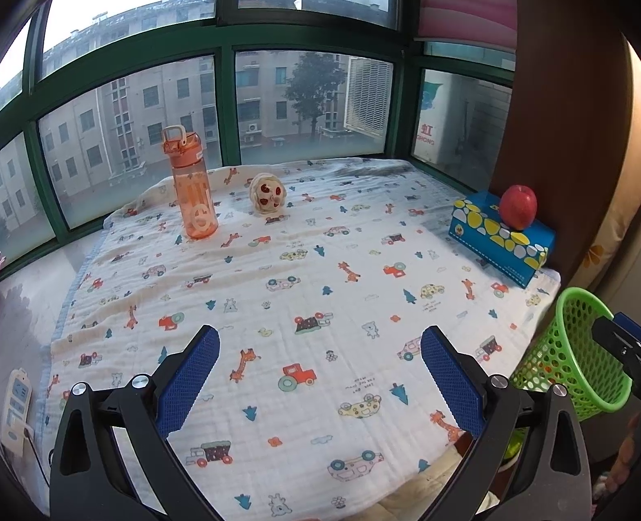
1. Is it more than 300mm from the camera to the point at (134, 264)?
Yes
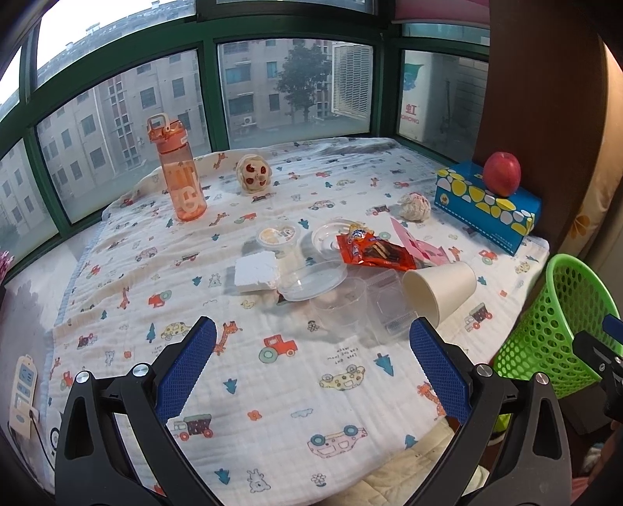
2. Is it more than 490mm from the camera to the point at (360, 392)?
No
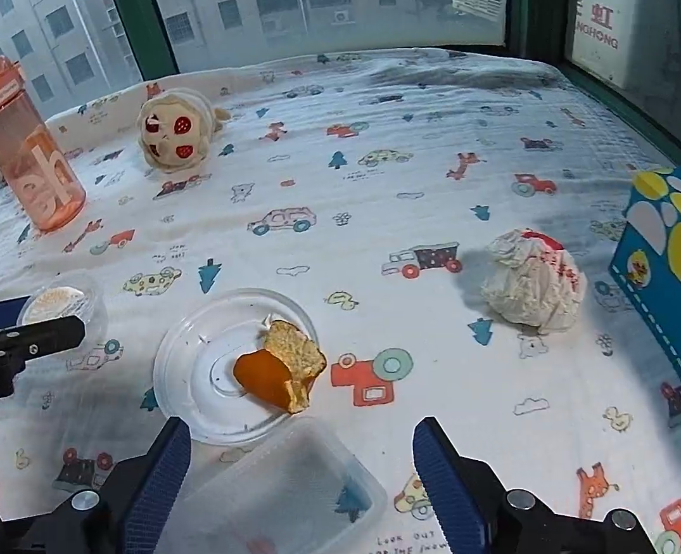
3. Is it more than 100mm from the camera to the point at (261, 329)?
Yes
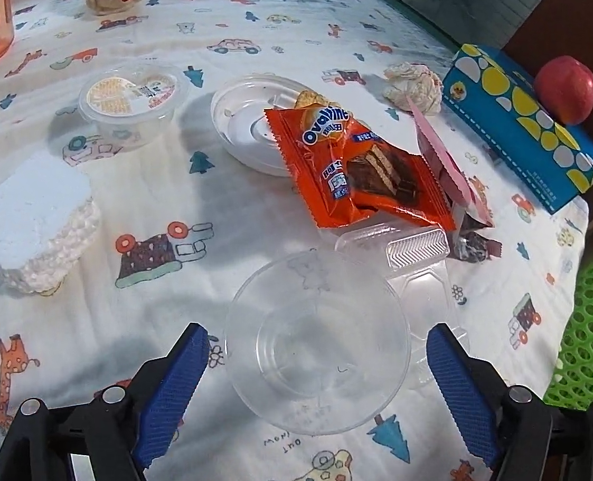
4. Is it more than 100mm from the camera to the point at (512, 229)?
Yes
